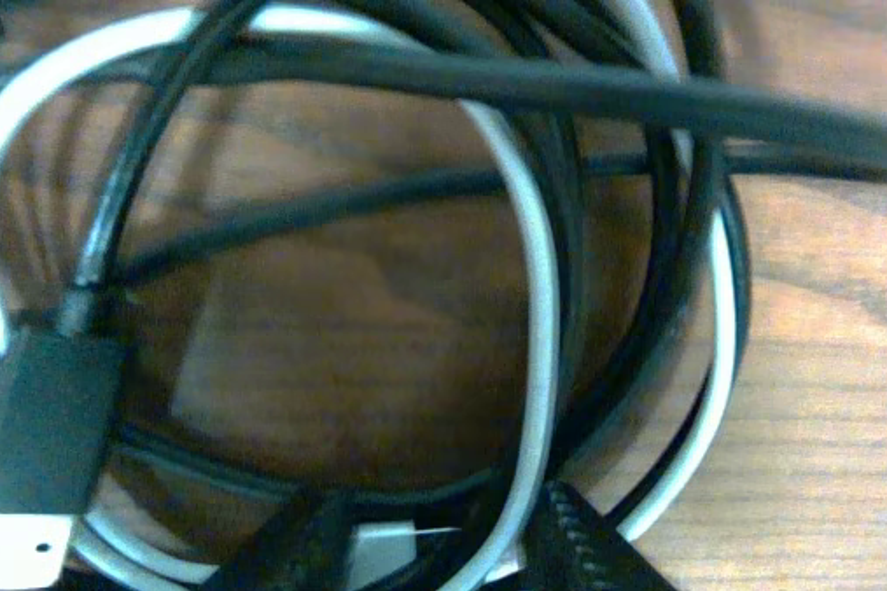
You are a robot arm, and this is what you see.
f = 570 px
How much left-right adjustment before the fingers are lined up with the plug at (51,404)? In centimeters, please.
=> Best guess: 4.8 centimetres to the left.
Estimate depth: the plug at (51,404). In centimeters, please.
=> Approximately 7.1 centimetres.
Which direction along the image's vertical axis must the gripper shift to point at the plug at (51,404)?
=> Up.
